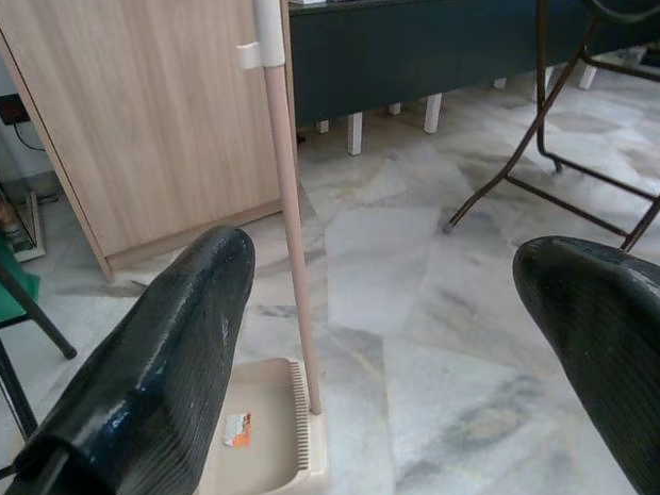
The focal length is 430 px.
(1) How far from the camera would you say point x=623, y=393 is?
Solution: That's 70 millimeters.
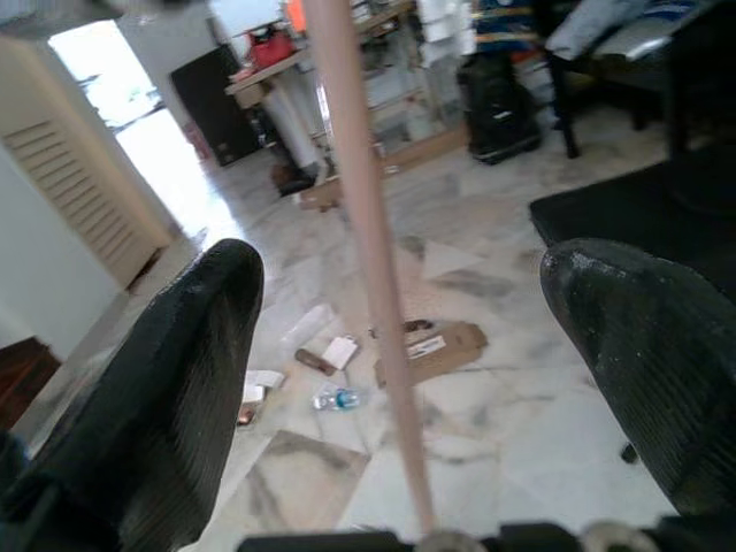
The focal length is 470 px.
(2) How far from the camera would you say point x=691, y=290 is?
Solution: That's 69 millimeters.
